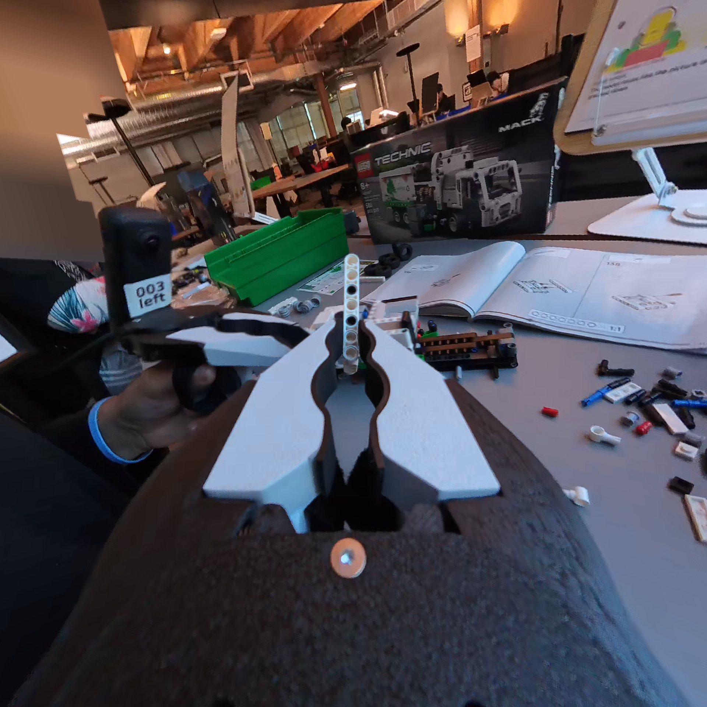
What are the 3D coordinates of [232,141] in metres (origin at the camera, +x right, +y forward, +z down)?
(-0.456, 1.117, -0.800)

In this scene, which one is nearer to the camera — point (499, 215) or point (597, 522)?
point (597, 522)

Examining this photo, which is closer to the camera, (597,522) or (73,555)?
(597,522)

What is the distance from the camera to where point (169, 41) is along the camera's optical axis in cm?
464.2

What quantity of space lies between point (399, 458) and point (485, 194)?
1.847 feet

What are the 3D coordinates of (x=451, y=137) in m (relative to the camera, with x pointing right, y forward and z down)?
(0.158, 0.480, -0.349)

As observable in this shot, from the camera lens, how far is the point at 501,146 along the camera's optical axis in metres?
0.448

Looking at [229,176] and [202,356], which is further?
[229,176]

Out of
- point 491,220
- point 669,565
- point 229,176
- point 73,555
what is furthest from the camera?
point 229,176

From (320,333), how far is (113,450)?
0.257 meters

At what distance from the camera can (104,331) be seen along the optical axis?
91.4 cm

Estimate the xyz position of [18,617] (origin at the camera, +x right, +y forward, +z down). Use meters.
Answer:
(-0.187, 0.166, 0.148)

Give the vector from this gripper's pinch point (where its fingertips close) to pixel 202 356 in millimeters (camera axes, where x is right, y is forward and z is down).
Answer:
(-100, 46, 17)

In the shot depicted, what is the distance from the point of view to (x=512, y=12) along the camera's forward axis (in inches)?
196.54

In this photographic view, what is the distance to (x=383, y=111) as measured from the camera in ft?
14.748

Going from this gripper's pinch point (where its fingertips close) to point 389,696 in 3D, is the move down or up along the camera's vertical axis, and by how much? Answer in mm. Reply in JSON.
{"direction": "down", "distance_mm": 58}

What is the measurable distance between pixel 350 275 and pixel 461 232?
501 millimetres

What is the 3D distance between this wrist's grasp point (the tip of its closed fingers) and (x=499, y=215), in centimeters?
48.9

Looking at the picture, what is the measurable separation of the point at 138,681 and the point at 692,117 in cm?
50.0

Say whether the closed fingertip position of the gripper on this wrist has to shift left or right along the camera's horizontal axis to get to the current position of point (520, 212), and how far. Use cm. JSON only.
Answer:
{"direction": "right", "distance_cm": 27.5}

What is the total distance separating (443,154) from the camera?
502mm

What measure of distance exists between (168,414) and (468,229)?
1.824 ft

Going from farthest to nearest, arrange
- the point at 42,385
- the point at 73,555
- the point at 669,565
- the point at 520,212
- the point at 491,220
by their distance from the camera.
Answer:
the point at 42,385 > the point at 491,220 > the point at 520,212 > the point at 73,555 > the point at 669,565

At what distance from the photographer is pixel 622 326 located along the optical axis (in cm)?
27.5

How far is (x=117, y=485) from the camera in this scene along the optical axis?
274 millimetres

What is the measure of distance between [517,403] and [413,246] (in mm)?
465

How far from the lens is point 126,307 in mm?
238
